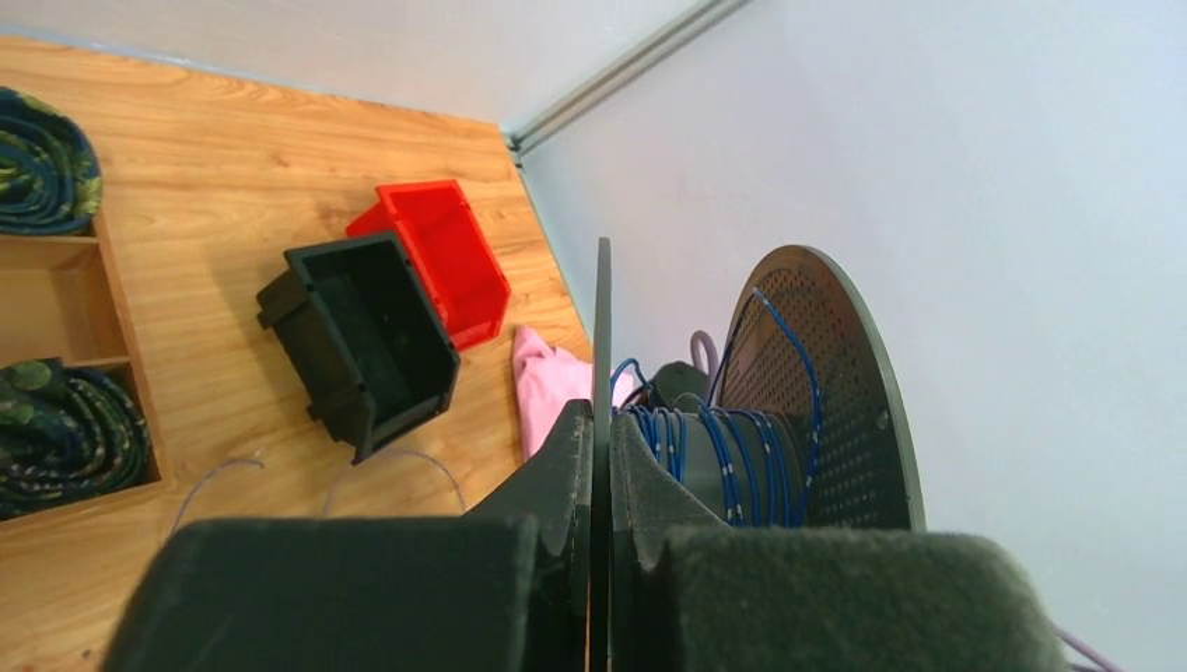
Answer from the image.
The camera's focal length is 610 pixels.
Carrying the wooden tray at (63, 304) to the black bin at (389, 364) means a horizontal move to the right in the frame.
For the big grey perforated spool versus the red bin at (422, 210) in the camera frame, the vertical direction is down.
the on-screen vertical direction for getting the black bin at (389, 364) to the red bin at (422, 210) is up
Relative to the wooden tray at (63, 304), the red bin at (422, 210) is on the right in the image.
